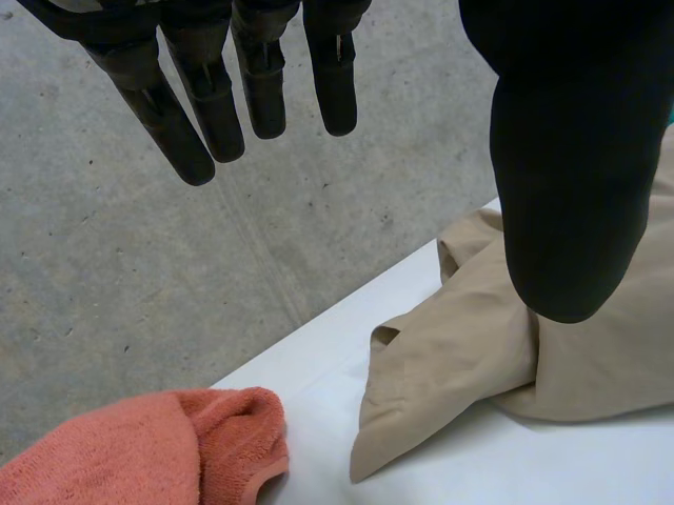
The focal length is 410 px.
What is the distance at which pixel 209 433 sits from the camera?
1.052 feet

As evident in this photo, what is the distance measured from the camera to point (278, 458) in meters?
0.302

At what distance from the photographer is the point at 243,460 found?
0.292 meters

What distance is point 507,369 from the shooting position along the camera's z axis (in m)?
0.275

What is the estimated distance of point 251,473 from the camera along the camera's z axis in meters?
0.283

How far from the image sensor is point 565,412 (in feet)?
0.865
